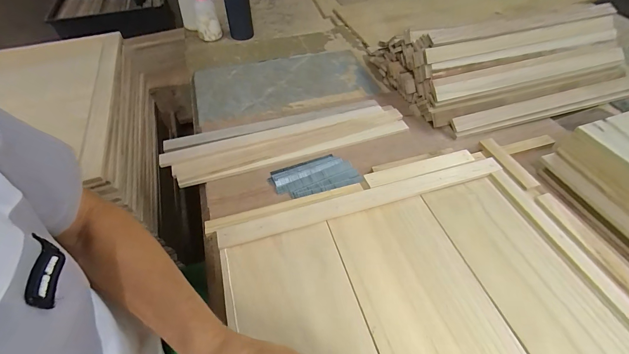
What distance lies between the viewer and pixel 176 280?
11.03 inches

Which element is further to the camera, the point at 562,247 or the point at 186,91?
the point at 186,91

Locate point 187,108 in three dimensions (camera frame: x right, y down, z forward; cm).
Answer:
(-65.4, -35.1, 148.9)

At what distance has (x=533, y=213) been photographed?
1.384 feet

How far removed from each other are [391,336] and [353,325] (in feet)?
0.14

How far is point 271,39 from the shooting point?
0.85 meters

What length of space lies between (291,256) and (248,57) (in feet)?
1.89

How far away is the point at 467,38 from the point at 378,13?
39.5 cm

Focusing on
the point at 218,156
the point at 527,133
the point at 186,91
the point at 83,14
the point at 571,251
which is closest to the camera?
the point at 571,251

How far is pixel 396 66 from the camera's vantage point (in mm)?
638

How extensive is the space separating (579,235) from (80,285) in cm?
57.3

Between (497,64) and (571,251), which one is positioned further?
(497,64)

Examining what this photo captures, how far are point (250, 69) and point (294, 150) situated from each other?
1.048ft

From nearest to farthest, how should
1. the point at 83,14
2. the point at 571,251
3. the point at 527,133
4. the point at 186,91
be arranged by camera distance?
1. the point at 571,251
2. the point at 527,133
3. the point at 186,91
4. the point at 83,14

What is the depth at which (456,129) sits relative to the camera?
1.765 feet

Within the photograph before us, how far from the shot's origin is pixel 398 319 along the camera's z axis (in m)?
0.34

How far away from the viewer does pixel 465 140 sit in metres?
0.54

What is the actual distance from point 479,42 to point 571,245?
38.5cm

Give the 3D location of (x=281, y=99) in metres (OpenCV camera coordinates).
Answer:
(-0.072, -0.170, 0.635)

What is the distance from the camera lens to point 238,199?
45.7 centimetres

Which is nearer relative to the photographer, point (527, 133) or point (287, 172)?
point (287, 172)

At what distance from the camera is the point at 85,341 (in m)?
0.20

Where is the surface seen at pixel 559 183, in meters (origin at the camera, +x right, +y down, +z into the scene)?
(0.388, 0.010, 0.460)
